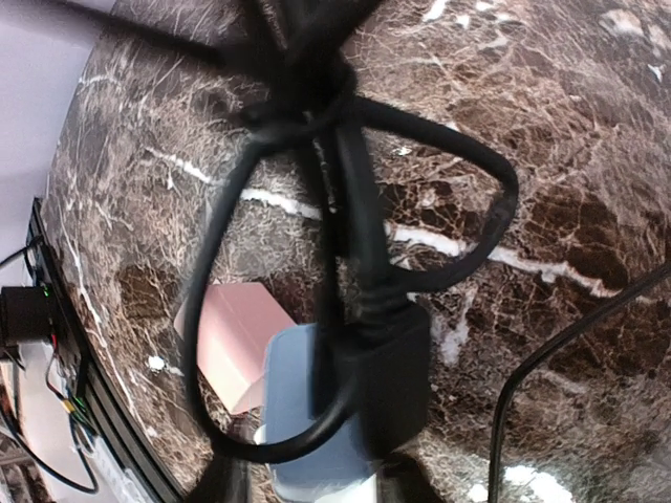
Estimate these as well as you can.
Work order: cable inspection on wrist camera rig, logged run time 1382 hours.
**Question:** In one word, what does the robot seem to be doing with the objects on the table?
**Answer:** Grasping

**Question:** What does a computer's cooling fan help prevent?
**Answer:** It helps prevent the computer's components from overheating.

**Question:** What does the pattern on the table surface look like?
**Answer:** It is a brown marble-like pattern with white and pale veins running through it.

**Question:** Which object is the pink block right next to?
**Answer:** The blue-grey block

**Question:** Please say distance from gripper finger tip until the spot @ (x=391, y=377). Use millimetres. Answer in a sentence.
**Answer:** The gap is 28 millimeters.

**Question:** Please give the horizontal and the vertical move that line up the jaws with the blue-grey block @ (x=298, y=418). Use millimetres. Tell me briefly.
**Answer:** Roughly 8 millimeters to the left and 9 millimeters up.

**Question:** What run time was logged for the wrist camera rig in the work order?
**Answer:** 1382 hours

